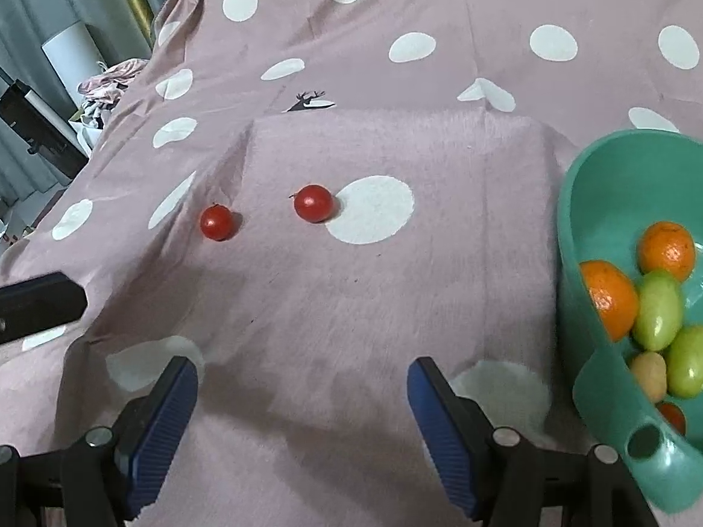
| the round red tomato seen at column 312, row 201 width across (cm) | 2.9 |
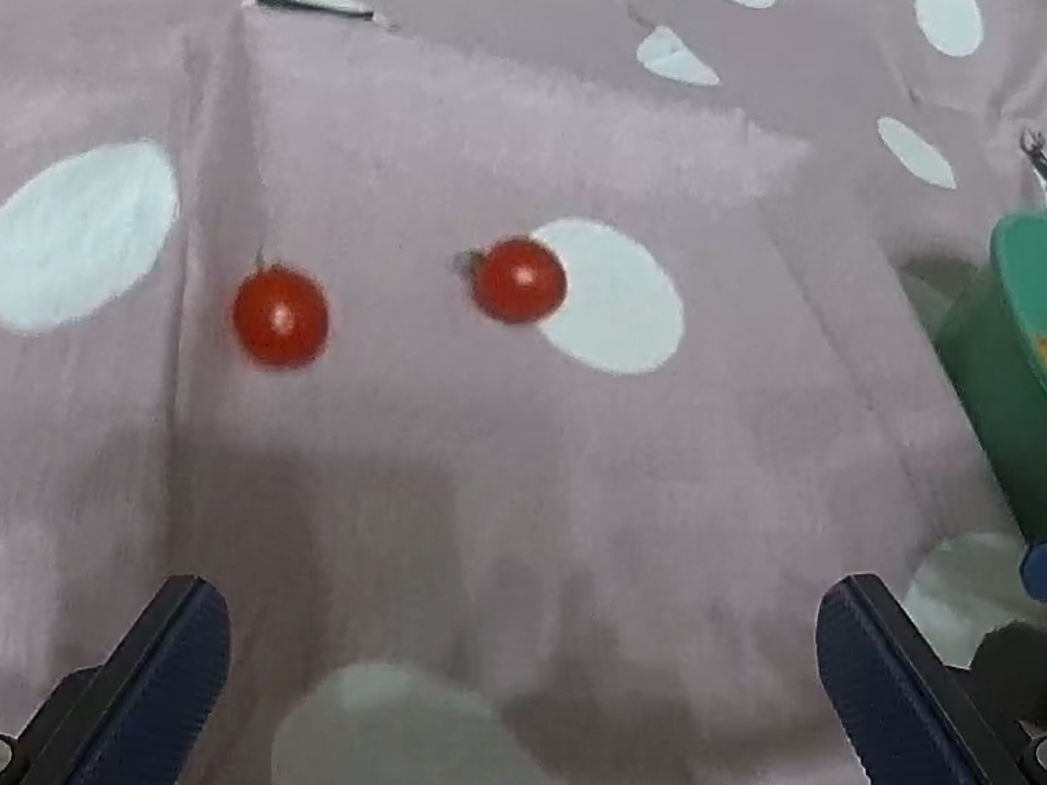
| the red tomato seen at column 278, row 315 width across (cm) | 2.7 |
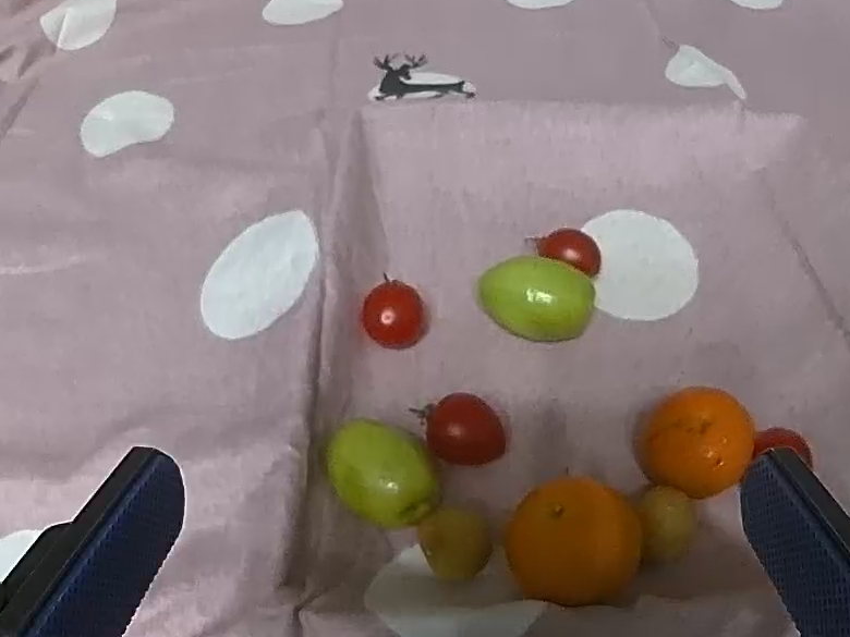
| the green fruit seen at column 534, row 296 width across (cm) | 3.5 |
